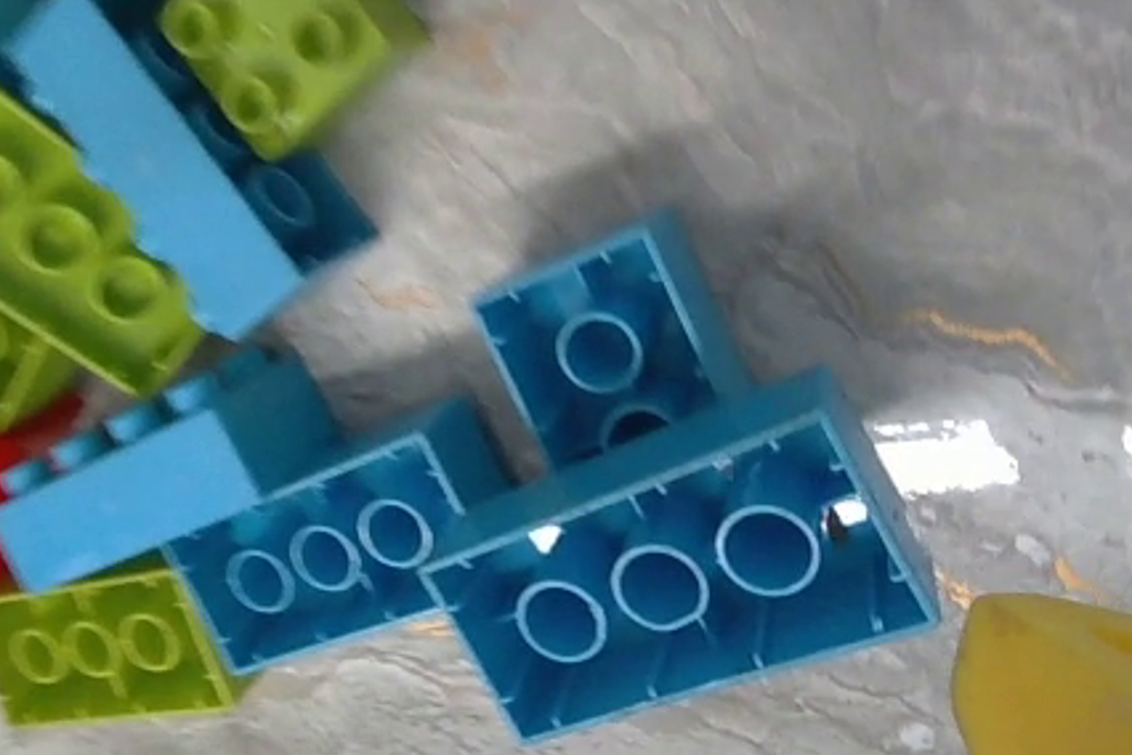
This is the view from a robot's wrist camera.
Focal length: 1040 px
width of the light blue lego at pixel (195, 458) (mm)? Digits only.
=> 25
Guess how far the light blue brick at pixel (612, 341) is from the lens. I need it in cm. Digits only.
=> 16.6
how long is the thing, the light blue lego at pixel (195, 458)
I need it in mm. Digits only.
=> 70
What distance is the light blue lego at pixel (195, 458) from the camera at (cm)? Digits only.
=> 18.3
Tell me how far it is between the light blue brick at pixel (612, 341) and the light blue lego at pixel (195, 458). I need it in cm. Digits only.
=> 7.6
